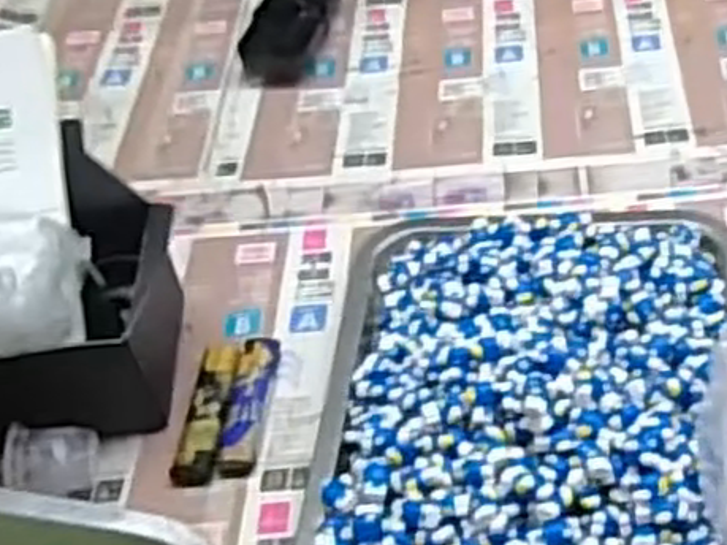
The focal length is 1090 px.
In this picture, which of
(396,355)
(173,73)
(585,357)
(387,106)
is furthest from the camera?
(173,73)

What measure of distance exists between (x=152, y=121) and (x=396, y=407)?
358mm

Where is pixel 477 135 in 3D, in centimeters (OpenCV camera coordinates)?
(7.6, -9.0, 71.0)

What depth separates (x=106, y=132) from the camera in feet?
2.59

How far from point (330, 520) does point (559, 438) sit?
0.354ft

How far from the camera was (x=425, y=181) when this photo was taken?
686mm

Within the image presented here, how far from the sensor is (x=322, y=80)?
2.607 feet

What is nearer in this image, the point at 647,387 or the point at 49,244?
the point at 647,387

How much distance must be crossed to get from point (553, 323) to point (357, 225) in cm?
18.5

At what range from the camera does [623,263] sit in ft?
1.83

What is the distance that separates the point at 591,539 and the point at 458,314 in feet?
0.45

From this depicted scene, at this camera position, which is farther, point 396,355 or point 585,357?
point 396,355

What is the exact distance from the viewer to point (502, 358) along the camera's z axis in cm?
50.4

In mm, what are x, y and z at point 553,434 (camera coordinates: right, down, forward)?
(85, 72, 474)

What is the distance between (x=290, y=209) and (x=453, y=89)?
0.490 feet

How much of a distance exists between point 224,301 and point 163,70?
25.6cm

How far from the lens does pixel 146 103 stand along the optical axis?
807 millimetres

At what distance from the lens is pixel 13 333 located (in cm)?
54.5

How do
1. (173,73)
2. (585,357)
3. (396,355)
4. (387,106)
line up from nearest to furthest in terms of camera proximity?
(585,357) < (396,355) < (387,106) < (173,73)

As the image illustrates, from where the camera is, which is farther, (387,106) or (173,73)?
(173,73)

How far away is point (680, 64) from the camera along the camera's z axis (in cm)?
72.5

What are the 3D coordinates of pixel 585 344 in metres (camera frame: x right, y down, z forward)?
(0.105, 0.034, 0.501)

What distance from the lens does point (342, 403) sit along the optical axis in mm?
541
